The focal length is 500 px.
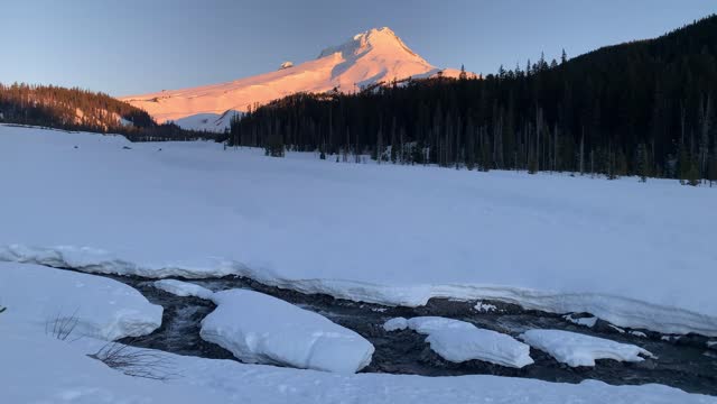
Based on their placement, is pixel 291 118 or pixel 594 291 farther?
pixel 291 118

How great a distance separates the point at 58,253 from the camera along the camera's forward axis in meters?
13.2

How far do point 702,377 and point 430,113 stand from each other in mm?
52761

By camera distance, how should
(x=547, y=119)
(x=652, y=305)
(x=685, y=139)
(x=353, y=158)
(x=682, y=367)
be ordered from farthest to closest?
(x=353, y=158) → (x=547, y=119) → (x=685, y=139) → (x=652, y=305) → (x=682, y=367)

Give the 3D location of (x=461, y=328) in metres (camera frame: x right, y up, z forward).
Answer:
(1.83, -2.26, 9.03)

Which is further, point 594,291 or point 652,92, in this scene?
point 652,92

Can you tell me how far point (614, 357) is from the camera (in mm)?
8102

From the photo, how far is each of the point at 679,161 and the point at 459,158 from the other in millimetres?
21199

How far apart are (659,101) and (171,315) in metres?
41.1

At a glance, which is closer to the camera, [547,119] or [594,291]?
[594,291]

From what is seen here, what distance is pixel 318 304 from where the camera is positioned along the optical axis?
35.9 feet

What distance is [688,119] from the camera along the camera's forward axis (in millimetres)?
37875

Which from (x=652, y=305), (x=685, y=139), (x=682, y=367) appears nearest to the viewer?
(x=682, y=367)

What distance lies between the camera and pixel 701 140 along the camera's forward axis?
36.1 metres

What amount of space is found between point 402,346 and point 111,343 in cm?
458

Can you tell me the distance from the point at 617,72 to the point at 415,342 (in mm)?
48209

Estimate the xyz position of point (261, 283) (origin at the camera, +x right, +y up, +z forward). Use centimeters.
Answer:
(-234, -196, 1217)

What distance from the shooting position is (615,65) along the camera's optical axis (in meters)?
53.4

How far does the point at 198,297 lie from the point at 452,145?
142 feet

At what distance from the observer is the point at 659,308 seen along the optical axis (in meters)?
9.88

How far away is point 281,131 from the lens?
257 ft

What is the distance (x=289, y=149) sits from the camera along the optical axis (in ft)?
238

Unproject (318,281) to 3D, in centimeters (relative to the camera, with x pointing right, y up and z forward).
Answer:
(-92, -183, 1172)
